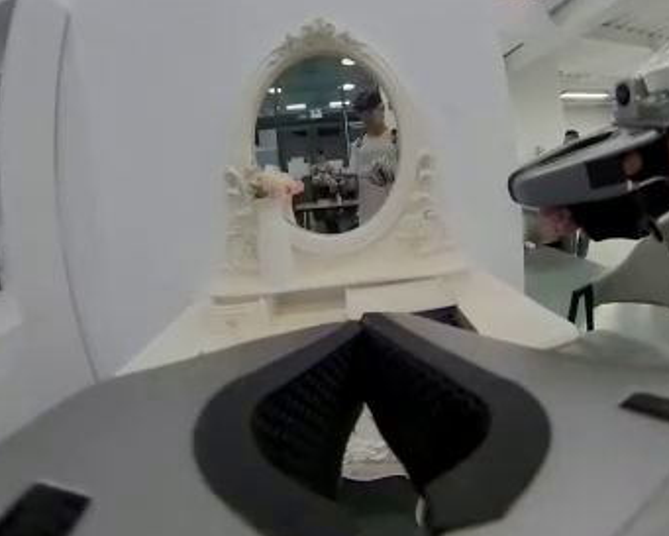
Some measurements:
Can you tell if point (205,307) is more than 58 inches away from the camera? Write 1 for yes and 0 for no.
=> 0
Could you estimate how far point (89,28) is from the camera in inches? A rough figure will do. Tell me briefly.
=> Depth: 26 inches.
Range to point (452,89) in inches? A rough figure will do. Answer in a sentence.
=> Point (452,89) sits about 29 inches away.
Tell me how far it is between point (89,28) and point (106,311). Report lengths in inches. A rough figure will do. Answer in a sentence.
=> I get 42 inches.
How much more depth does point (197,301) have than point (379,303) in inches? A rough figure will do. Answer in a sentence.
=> Point (197,301) sits 11 inches further back.
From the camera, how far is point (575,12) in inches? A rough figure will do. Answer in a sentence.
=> Point (575,12) sits about 56 inches away.
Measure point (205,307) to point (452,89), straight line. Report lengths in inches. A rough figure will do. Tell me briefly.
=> 37 inches
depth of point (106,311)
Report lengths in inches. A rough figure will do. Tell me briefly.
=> 39 inches or so.
